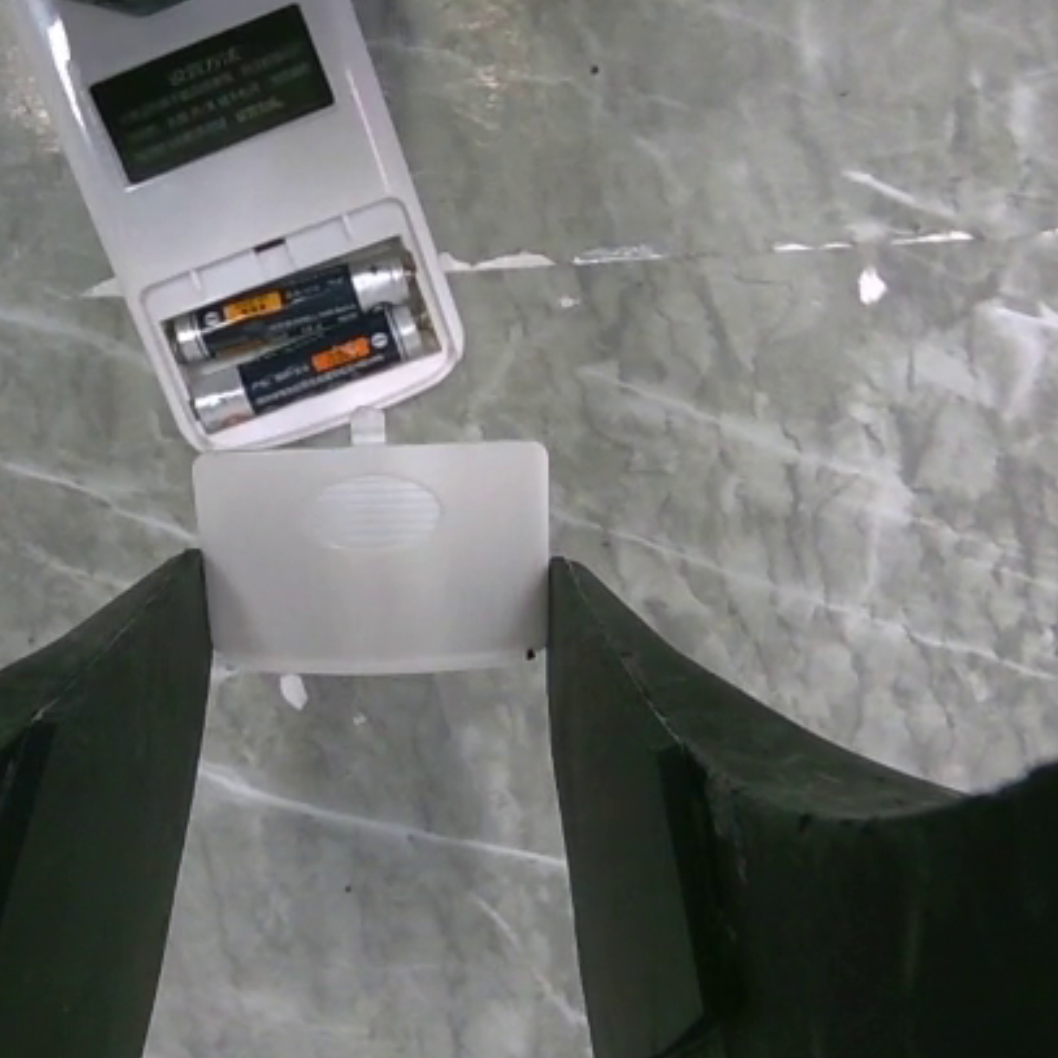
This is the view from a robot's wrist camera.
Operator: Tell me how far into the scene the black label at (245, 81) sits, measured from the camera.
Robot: The depth is 6.6 inches.
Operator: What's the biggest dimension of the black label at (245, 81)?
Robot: around 1.4 inches
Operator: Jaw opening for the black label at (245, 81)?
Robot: 0.7 inches, roughly.
